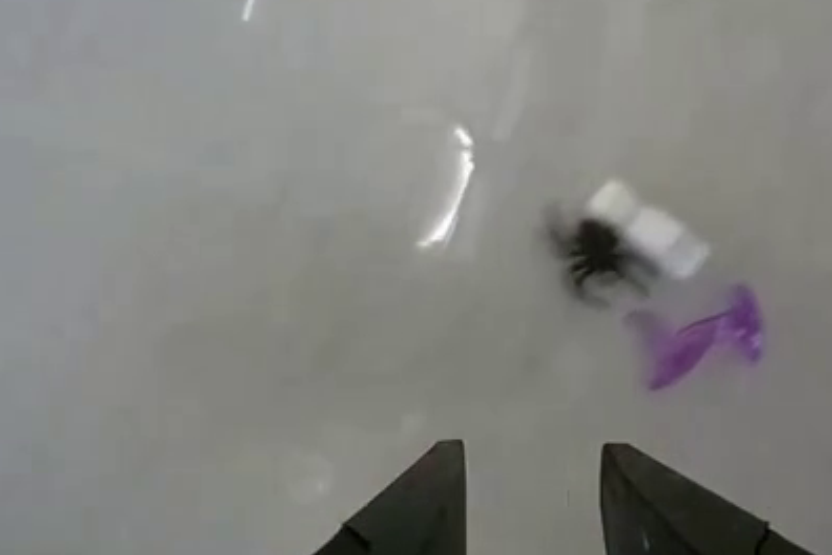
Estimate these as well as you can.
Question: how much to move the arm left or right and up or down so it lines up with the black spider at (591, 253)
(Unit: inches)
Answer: right: 0.9, up: 0.6

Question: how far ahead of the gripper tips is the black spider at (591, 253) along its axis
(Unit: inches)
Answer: 3.7

